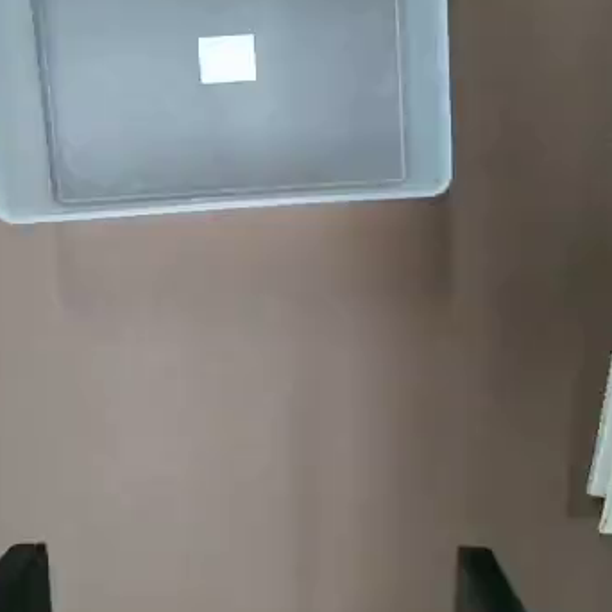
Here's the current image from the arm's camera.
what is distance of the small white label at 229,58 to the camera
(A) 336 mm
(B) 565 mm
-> B
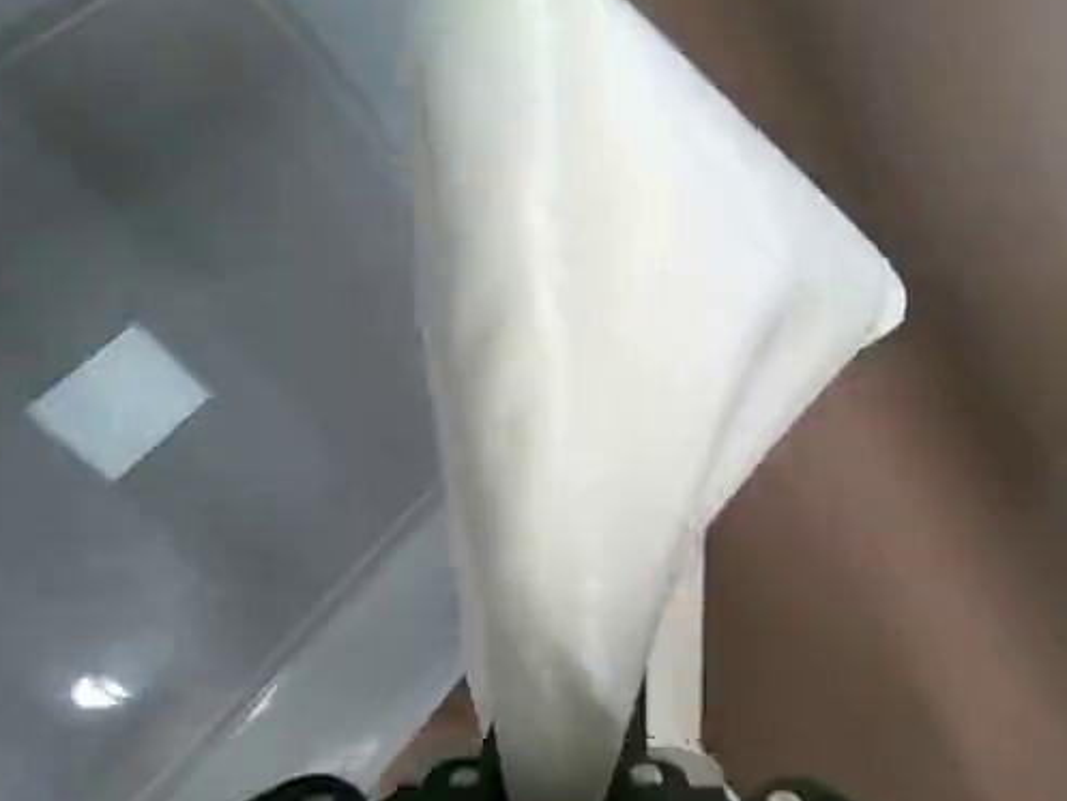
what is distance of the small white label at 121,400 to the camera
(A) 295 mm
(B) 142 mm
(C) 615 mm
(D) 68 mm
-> A
